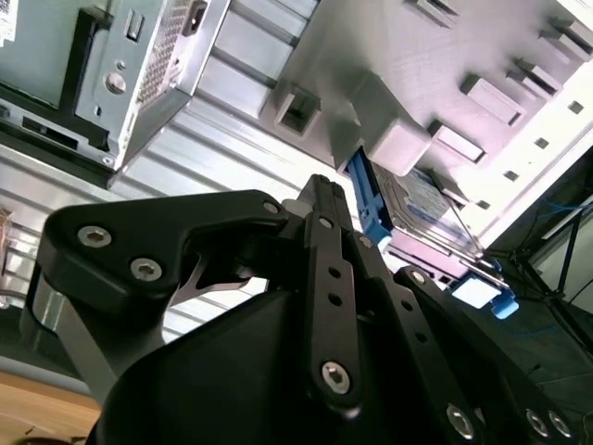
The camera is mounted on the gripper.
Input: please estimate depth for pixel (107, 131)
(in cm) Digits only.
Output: 17.7
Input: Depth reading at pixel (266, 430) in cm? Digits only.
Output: 5.8
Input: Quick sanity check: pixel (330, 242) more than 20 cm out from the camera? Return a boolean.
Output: False
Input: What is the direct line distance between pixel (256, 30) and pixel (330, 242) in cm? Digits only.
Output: 25.8
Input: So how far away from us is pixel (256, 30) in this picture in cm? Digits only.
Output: 30.4
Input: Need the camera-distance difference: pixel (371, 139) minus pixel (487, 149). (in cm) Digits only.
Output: -13.1
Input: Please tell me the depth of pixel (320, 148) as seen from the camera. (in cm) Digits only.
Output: 35.7
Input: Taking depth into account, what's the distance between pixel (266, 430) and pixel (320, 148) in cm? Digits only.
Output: 31.7
